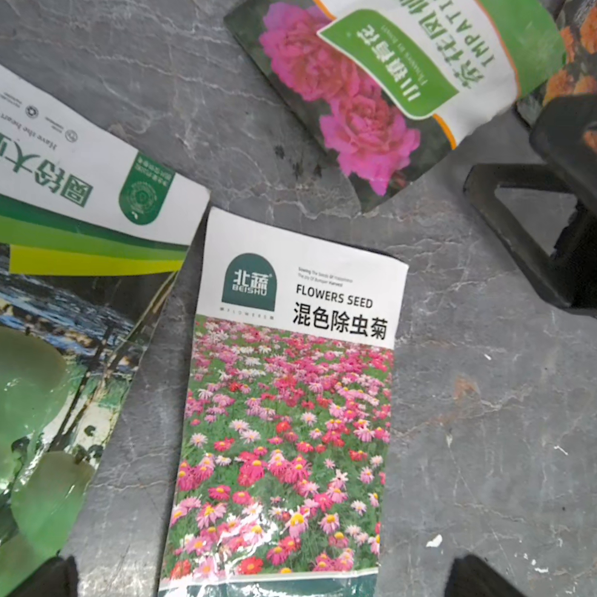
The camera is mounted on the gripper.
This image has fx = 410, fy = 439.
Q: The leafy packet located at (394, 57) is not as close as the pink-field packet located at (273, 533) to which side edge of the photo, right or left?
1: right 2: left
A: 2
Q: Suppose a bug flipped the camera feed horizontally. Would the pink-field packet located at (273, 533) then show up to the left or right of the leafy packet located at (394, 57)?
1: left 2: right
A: 2
